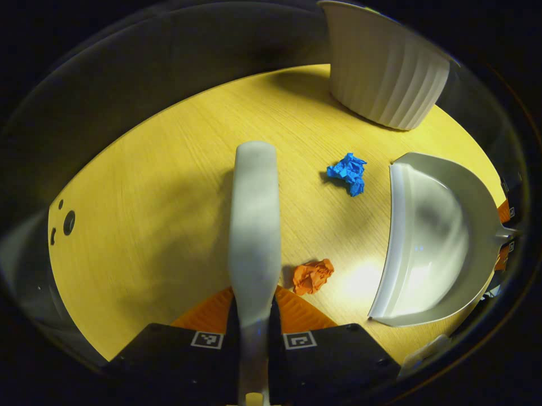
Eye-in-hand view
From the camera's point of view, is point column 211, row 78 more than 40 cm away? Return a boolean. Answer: false
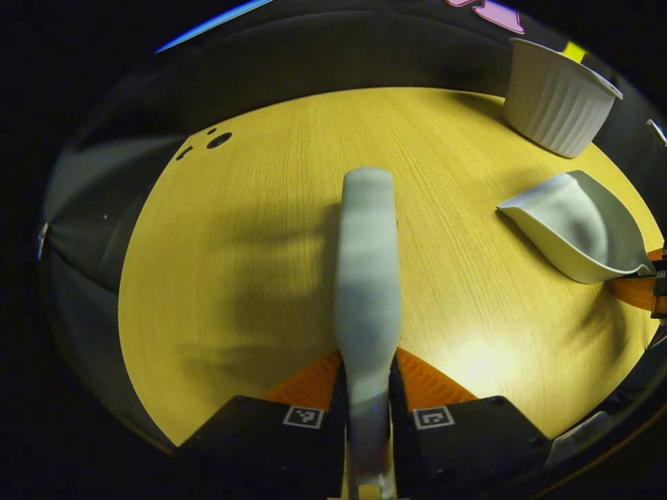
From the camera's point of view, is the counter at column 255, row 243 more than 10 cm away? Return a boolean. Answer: true
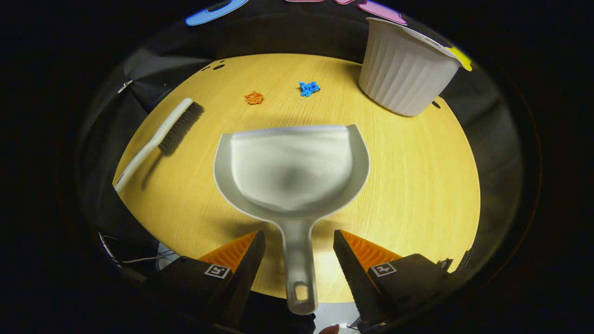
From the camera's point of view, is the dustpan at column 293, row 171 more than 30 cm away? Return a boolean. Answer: false
